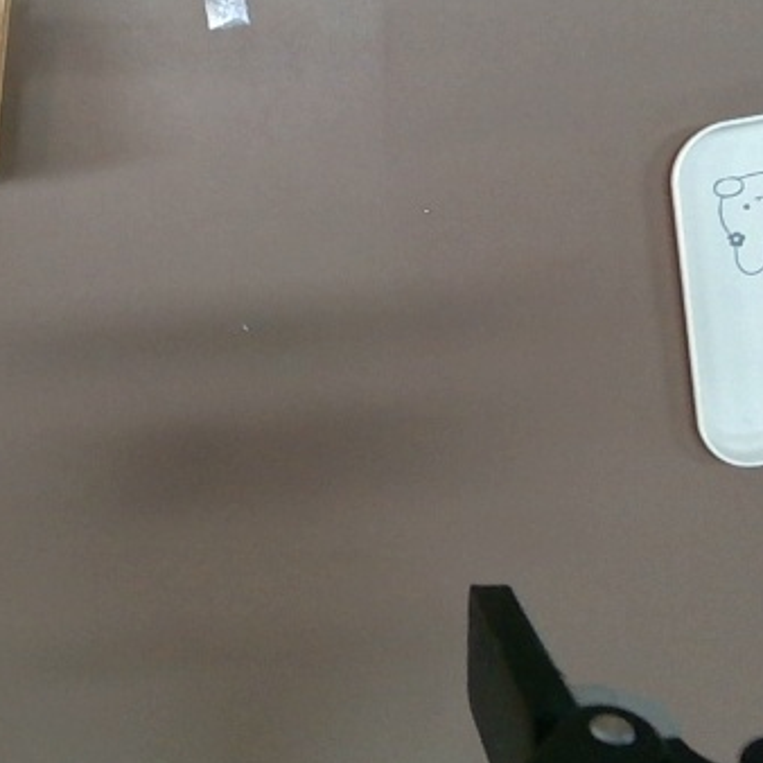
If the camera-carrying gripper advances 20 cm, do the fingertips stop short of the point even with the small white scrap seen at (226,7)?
Yes.
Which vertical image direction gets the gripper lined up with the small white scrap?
Up.
